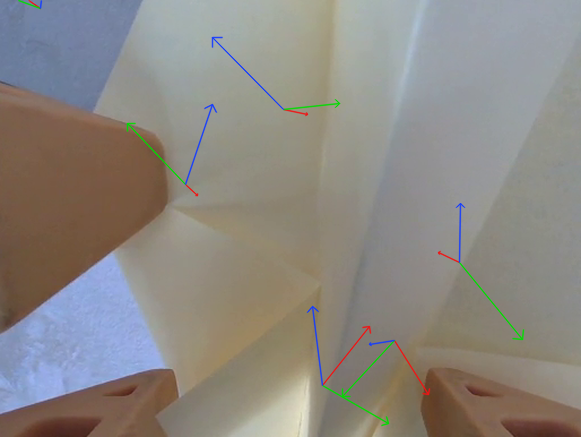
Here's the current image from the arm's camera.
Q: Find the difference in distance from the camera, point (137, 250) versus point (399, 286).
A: About 31 mm
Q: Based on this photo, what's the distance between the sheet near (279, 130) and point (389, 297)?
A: About 48 mm
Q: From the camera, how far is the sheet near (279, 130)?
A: About 111 mm
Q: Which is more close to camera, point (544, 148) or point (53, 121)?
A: Point (53, 121)
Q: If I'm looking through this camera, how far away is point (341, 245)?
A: About 106 mm
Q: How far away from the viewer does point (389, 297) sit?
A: About 101 mm
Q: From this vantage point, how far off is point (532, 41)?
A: About 85 mm
